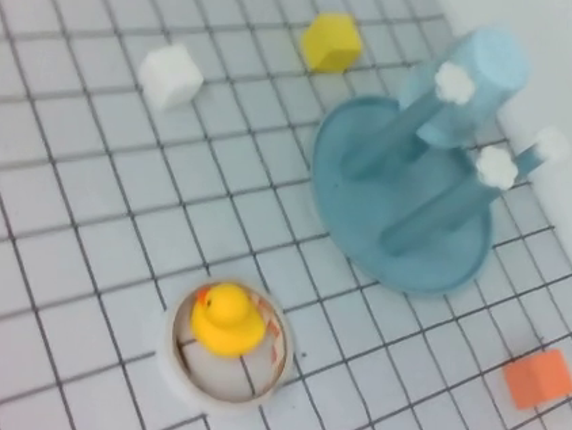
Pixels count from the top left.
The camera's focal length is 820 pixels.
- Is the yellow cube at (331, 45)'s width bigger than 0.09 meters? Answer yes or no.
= No
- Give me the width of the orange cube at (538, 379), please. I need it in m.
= 0.050
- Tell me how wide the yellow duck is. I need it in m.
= 0.047
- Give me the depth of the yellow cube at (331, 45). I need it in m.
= 0.690
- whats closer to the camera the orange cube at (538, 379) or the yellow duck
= yellow duck
